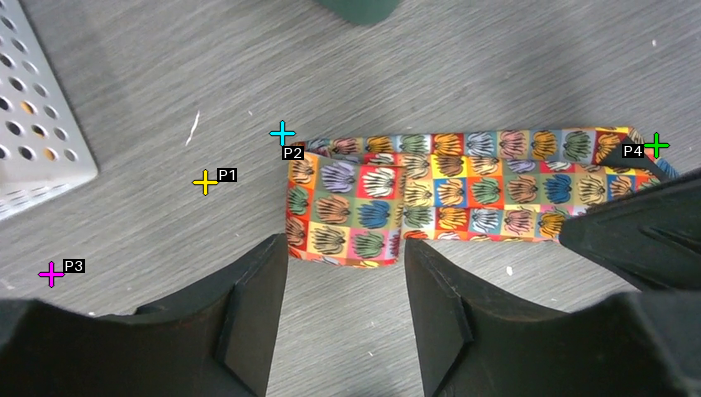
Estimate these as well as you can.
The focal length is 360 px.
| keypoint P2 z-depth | 244 mm |
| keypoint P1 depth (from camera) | 250 mm |
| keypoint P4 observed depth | 233 mm |
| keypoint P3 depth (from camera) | 262 mm |
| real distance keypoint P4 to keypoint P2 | 249 mm |
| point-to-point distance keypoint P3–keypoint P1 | 138 mm |
